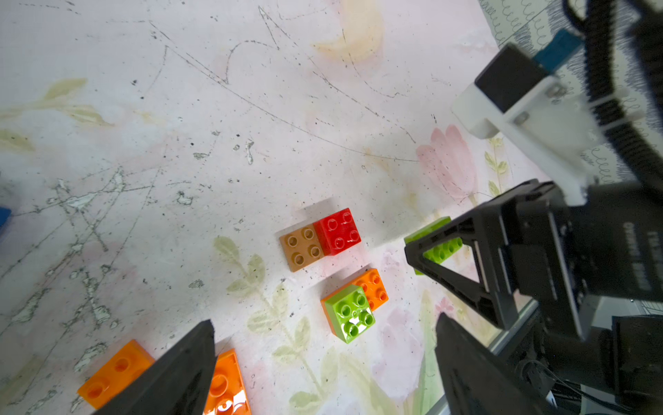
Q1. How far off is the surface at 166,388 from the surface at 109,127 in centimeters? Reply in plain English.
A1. Best guess: 19.7 cm.

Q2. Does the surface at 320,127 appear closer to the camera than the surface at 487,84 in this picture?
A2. no

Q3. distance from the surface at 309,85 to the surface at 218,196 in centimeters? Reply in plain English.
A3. approx 15.1 cm

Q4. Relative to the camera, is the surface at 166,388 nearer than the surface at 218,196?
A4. yes

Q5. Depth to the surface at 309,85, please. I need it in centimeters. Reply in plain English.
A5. 26.0 cm.

